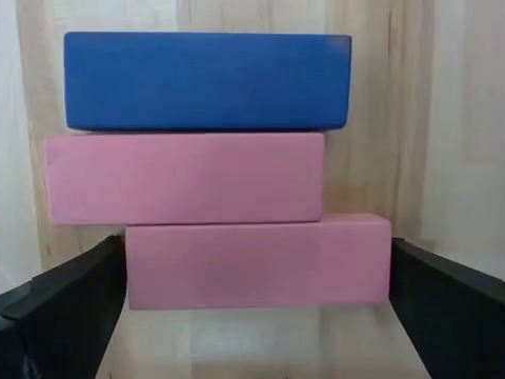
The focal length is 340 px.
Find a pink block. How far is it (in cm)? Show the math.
Location: (271, 264)
Edges: (127, 268), (389, 257)
Size in pixels = √((389 - 127)² + (268 - 257)²) = 262 px
True size ≈ 7.1 cm
Distance from the camera = focal length × true size / size in pixels = 340 × 7.1 / 262 = 9.2 cm
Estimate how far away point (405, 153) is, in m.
0.105
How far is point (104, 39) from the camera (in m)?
0.086
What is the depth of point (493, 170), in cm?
10.8
